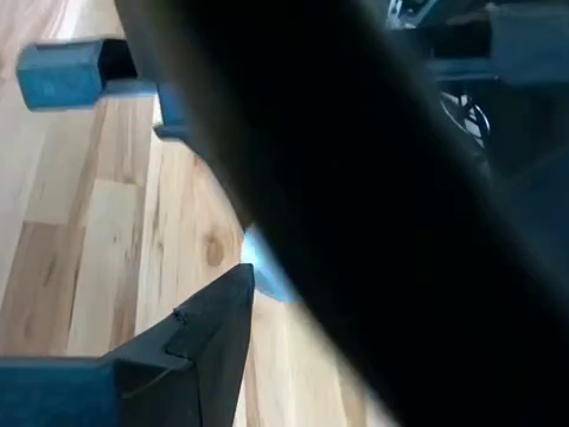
**Work out how far pixel <127, 77> is from the camera's viewpoint. (Unit: centimeters)**
13.1

**How far does the camera sit from pixel <85, 230>? (Unit: centimeters)**
31.3

**Out of pixel <332, 402> and pixel <51, 327>, which is closer in?**
pixel <51, 327>

**Tell me how far into the scene pixel <84, 254> sits, measured from the camera. (Unit: centimeters)**
30.4

**Estimate the camera's range to pixel <504, 48>. (Unit: centimeters)**
8.6

**Is pixel <262, 393> less than 70 cm away from where the picture was taken?**
yes

